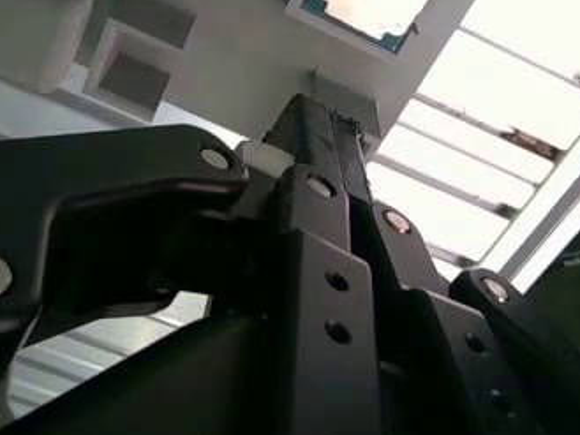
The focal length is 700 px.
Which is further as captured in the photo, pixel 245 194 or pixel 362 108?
pixel 362 108

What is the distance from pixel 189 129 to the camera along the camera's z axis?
0.116 m

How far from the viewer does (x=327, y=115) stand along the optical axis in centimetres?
16.1

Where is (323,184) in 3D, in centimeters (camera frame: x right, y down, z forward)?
(0.6, -0.6, 13.0)

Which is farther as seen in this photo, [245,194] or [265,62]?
[265,62]

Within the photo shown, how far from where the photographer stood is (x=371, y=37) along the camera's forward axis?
304 mm

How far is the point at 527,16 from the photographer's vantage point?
31.5 cm

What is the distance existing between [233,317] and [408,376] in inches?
0.98

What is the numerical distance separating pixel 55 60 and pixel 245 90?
16.0 cm

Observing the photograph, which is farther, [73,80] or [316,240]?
[73,80]

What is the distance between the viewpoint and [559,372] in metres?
0.105

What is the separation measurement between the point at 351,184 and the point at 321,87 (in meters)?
0.190

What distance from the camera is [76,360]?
17.90 inches

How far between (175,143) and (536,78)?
0.267 m

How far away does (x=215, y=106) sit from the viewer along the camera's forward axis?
0.338 m

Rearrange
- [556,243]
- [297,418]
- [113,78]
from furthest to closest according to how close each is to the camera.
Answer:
[556,243] → [113,78] → [297,418]

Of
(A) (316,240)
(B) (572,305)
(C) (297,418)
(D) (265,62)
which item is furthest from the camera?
(B) (572,305)

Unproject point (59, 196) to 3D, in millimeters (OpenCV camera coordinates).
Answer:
(-29, -3, 86)

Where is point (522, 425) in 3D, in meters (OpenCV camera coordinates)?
(0.027, 0.024, 0.084)

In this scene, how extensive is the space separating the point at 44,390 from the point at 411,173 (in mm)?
288

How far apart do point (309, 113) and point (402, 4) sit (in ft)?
0.512

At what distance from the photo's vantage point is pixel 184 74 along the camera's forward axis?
0.328 m

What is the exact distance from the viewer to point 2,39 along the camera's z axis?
0.174 meters
